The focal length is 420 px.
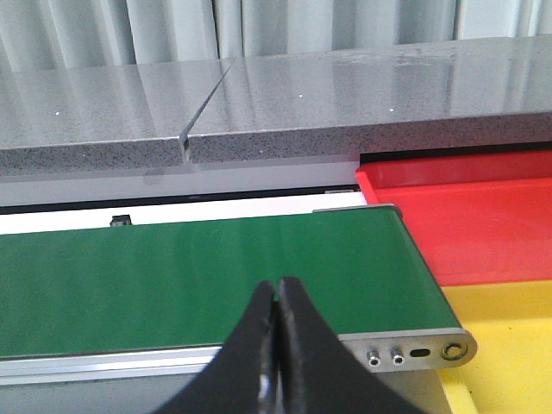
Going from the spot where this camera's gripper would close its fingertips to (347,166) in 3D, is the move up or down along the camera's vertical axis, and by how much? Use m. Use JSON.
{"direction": "up", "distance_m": 0.071}

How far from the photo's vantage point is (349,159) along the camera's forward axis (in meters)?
0.55

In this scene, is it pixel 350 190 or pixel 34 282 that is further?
pixel 350 190

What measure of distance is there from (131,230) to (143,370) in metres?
0.15

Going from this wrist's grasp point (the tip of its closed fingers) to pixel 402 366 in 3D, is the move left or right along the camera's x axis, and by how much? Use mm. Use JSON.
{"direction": "right", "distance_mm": 72}

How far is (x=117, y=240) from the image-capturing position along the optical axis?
14.46 inches

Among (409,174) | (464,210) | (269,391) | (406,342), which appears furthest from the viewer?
(409,174)

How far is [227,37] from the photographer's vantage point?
1.07 meters

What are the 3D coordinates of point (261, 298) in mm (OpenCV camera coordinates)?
(-3, 24, 99)

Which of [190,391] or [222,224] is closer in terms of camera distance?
[190,391]

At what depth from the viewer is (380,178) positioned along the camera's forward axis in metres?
0.55

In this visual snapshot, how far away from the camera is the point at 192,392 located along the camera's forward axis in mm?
66

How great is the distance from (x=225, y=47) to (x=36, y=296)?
89.6 centimetres

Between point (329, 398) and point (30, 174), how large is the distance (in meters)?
0.58

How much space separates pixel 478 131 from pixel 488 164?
55mm

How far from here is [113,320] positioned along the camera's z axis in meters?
0.28

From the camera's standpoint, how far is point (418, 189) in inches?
21.67

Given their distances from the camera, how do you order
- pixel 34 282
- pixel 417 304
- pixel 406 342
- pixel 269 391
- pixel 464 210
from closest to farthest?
pixel 269 391
pixel 406 342
pixel 417 304
pixel 34 282
pixel 464 210

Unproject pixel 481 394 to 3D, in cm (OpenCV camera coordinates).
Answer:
(13.8, 13.1, 28.5)

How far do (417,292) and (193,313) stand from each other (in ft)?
0.48

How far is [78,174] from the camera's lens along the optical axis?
55.7cm

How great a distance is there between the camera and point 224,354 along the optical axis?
0.254ft

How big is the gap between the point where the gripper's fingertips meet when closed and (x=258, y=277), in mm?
193

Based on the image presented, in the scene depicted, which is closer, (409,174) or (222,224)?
(222,224)

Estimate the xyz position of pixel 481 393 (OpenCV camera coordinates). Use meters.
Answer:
(0.138, 0.131, 0.285)

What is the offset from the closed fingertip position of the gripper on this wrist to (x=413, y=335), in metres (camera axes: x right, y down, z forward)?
(0.078, 0.048, 0.129)

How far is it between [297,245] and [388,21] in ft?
2.95
